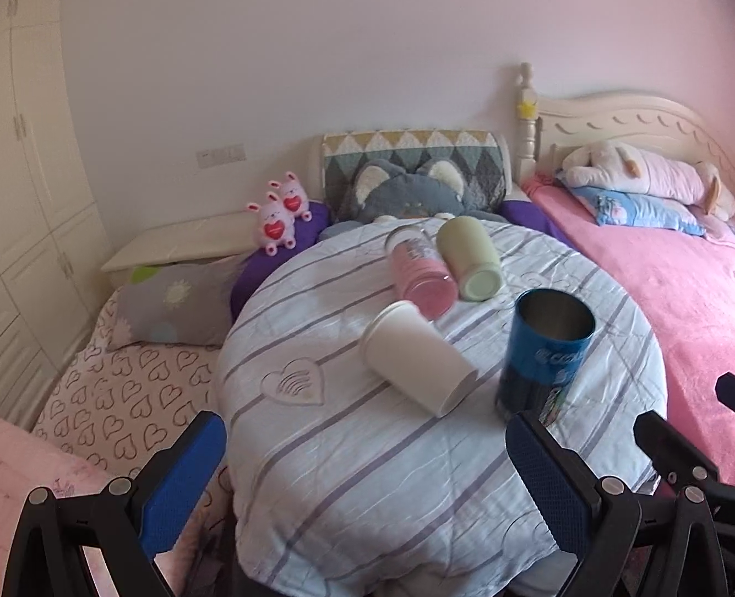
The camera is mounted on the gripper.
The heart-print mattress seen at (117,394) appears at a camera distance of 870 millimeters.
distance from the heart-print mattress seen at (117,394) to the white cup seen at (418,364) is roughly 1088 millimeters
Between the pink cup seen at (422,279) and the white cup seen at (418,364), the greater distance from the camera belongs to the pink cup.
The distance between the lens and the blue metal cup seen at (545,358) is 211 millimeters.
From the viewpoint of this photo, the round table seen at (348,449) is 263 millimeters away.
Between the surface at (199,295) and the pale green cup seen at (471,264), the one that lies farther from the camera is the surface at (199,295).
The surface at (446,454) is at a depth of 251 millimeters.
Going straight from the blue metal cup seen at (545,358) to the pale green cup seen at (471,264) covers 199 millimeters.
